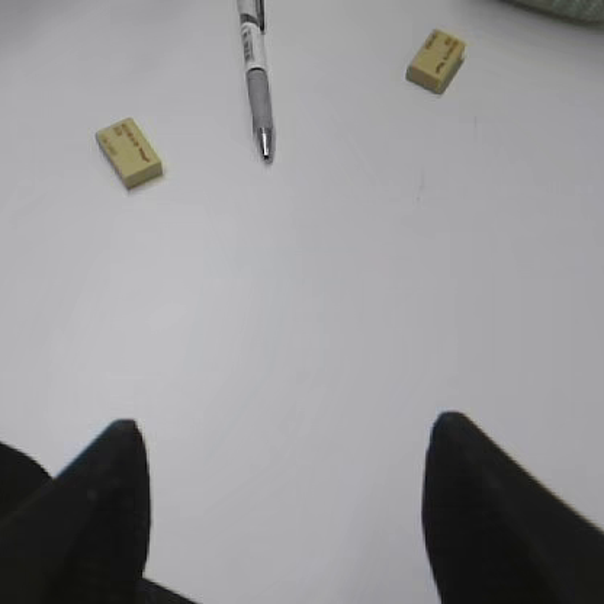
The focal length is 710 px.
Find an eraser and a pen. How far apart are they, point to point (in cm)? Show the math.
Eraser: pixel (124, 144), depth ≈ 36.2 cm
Pen: pixel (259, 115), depth ≈ 37.6 cm
Offset in the image plane ≈ 7.0 cm
Depth offset = 37.6 − 36.2 = 1.4 cm
Straight-line distance = √(offset in the image plane² + depth offset²) = √(7.0² + 1.4²) = 7.1 cm
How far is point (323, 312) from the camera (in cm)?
34.6
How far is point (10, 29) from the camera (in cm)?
39.8
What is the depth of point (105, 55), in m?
0.396
